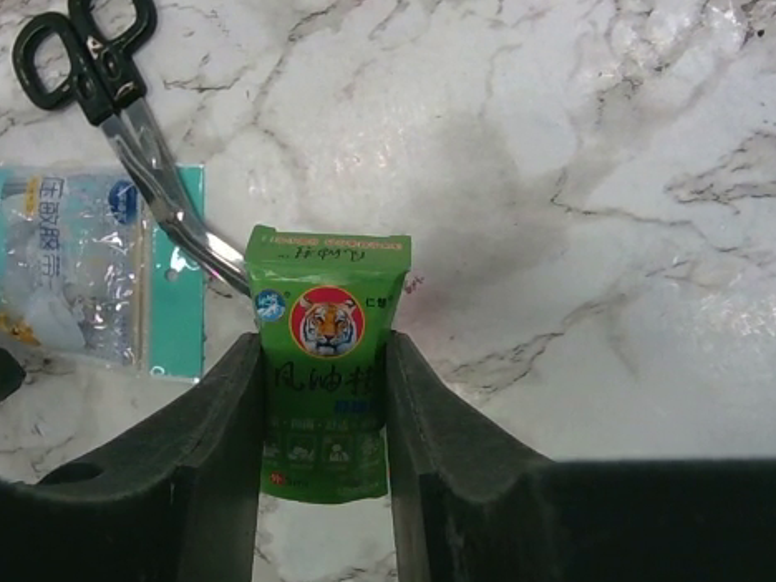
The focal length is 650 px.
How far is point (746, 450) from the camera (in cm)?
18.4
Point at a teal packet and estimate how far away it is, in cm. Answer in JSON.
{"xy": [77, 274], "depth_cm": 23.7}
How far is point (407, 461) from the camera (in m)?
0.08
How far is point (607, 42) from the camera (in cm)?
18.3
